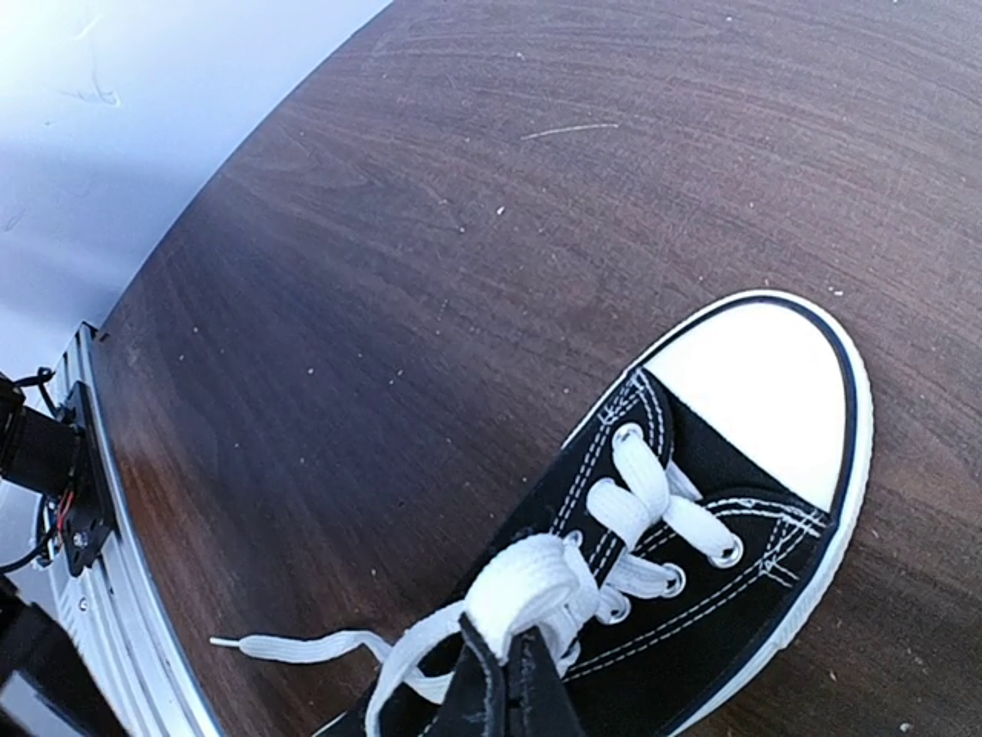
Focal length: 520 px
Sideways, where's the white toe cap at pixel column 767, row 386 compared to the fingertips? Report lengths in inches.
Looks like 3 in right.
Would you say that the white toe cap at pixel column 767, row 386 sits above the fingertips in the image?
Yes.
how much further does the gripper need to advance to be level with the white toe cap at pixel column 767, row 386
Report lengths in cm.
Roughly 6 cm ahead of the tips.
